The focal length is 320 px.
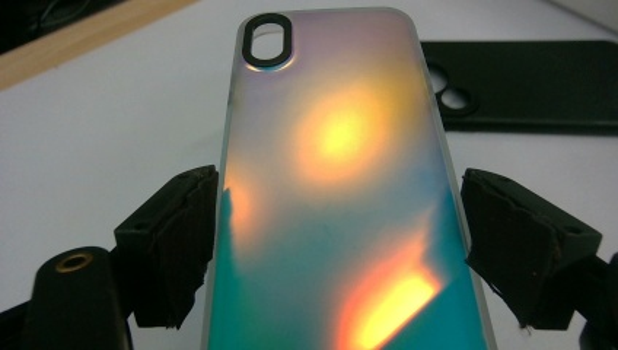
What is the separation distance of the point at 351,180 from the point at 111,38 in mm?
350

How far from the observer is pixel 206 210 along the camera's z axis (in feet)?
0.269

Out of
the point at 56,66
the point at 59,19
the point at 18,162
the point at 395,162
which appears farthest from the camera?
the point at 59,19

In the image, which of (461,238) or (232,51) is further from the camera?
(232,51)

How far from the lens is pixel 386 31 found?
0.394ft

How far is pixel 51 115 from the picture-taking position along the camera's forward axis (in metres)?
0.253

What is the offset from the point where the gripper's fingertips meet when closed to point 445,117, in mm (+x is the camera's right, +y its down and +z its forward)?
(76, -44, 85)

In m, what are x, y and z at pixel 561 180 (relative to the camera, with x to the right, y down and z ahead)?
(0.146, 0.003, 0.182)

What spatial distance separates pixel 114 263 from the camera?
65 mm

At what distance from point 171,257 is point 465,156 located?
0.182 meters

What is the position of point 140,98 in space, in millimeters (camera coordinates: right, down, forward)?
(-135, -62, 252)

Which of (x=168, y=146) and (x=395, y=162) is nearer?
(x=395, y=162)

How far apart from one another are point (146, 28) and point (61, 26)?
5.267ft

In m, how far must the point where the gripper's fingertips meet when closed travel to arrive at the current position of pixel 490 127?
0.139

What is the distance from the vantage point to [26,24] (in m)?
1.435

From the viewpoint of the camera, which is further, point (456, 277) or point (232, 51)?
point (232, 51)

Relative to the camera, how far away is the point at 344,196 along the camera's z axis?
3.40 inches

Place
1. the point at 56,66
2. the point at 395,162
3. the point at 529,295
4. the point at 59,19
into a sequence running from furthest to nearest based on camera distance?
the point at 59,19 > the point at 56,66 > the point at 395,162 > the point at 529,295

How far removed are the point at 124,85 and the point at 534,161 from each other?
0.305 meters

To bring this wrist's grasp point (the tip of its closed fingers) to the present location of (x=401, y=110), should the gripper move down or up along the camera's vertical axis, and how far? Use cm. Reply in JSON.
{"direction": "up", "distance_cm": 2.8}

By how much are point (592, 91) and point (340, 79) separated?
19.1 centimetres

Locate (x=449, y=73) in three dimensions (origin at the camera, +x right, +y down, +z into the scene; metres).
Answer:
(0.095, -0.069, 0.214)

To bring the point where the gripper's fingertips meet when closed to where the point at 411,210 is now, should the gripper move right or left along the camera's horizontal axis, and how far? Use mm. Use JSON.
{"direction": "right", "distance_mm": 18}

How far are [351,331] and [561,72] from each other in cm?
23.1

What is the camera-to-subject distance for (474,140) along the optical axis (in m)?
0.200

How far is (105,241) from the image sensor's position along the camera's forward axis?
0.195 m

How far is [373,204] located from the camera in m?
0.085
